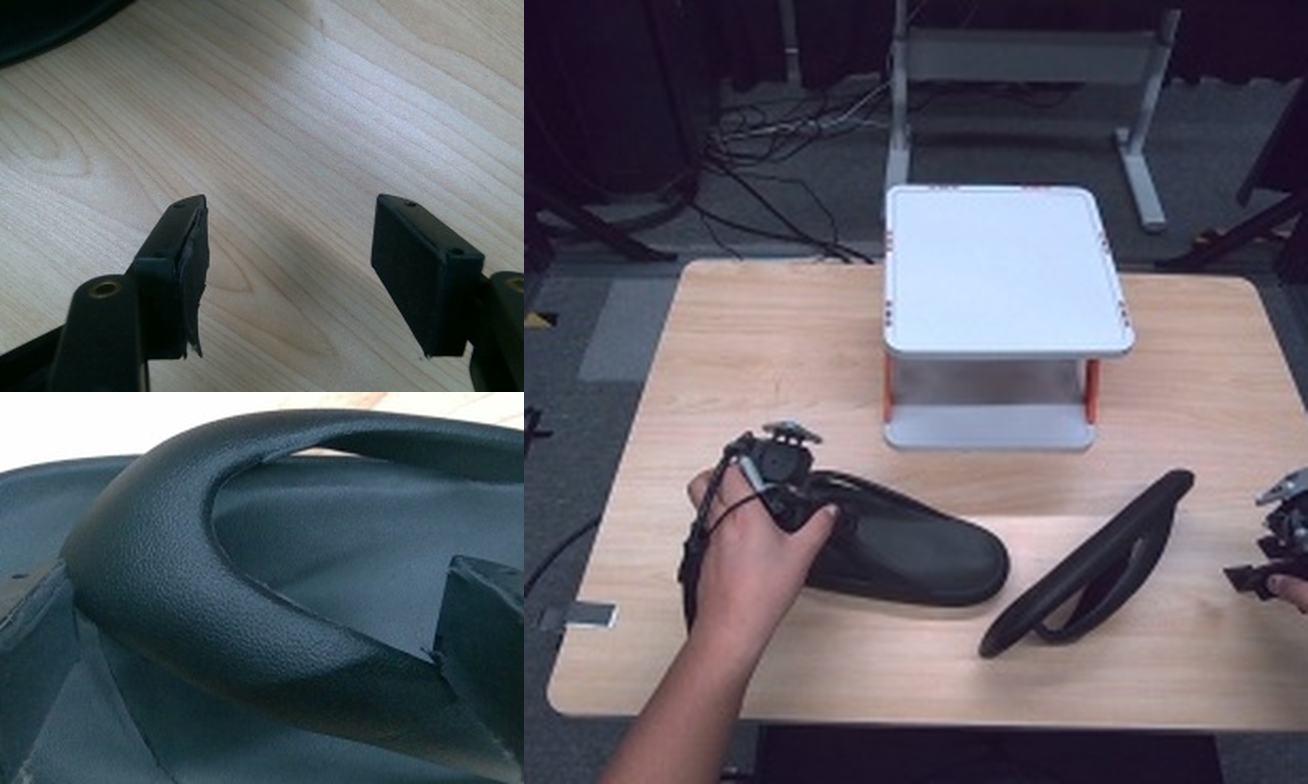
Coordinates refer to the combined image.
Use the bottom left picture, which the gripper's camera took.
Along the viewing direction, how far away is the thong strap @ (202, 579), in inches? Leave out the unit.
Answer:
3.7
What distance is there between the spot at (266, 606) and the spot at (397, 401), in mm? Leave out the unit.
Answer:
119
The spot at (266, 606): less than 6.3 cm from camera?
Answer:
No.
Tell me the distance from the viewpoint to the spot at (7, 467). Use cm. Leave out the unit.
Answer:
14.2
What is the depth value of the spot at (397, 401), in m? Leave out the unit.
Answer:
0.175
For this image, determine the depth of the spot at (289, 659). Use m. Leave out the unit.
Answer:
0.095
